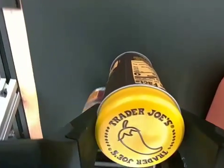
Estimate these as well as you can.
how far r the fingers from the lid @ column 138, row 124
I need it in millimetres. 34
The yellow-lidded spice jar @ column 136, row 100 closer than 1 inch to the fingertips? No.
